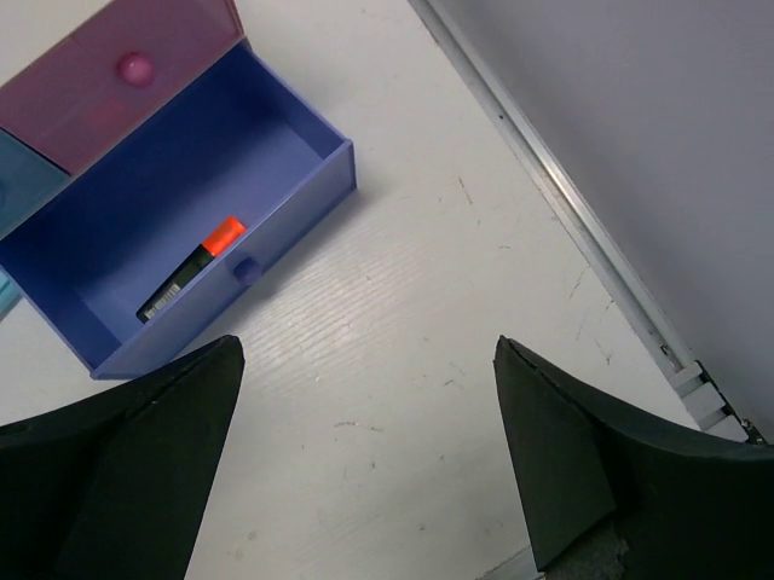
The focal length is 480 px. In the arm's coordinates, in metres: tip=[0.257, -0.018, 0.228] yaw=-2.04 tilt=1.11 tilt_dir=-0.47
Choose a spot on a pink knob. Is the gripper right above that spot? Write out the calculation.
Pink knob: pixel (136, 67)
Spot straight below the gripper: (383, 382)
Gap right in the image ≈ -0.145 m
Gap up in the image ≈ 0.177 m
Image right, in the arm's axes = (cos(yaw), sin(yaw)) = (cos(-2.04), sin(-2.04)) = (-0.452, -0.892)
Image up, in the arm's axes = (-sin(yaw), cos(yaw)) = (0.892, -0.452)
Move = gap right * image right + gap up * image up = -0.145 * (-0.452, -0.892) + 0.177 * (0.892, -0.452) = (0.223, 0.049) m
New position = tip + move = (0.257, -0.018) + (0.223, 0.049) = (0.480, 0.031) m
Length of the move = sqrt(0.223^2 + 0.049^2) = 0.228 m
Lined up (within 0.02 m)? 0.228 >= 0.02, so no
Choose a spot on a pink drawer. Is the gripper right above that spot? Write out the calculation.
Pink drawer: pixel (79, 99)
Spot straight below the gripper: (383, 382)
Gap right in the image ≈ -0.175 m
Gap up in the image ≈ 0.155 m
Image right, in the arm's axes = (cos(yaw), sin(yaw)) = (cos(-2.04), sin(-2.04)) = (-0.452, -0.892)
Image up, in the arm's axes = (-sin(yaw), cos(yaw)) = (0.892, -0.452)
Move = gap right * image right + gap up * image up = -0.175 * (-0.452, -0.892) + 0.155 * (0.892, -0.452) = (0.217, 0.086) m
New position = tip + move = (0.257, -0.018) + (0.217, 0.086) = (0.474, 0.068) m
Length of the move = sqrt(0.217^2 + 0.086^2) = 0.233 m
Lined up (within 0.02 m)? 0.233 >= 0.02, so no
